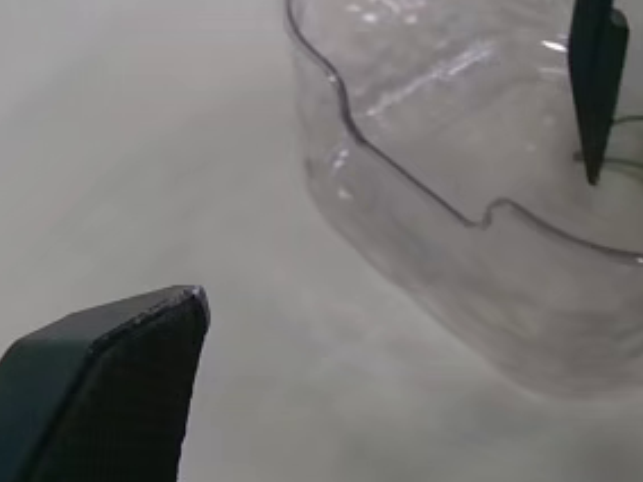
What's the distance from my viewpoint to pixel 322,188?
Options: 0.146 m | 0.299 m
0.299 m
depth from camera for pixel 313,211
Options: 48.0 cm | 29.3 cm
29.3 cm
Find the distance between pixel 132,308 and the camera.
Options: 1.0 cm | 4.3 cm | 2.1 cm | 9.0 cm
9.0 cm
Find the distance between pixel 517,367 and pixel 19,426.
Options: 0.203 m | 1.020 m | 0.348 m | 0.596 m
0.203 m
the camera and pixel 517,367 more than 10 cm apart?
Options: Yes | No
Yes
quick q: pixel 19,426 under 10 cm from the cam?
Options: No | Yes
Yes
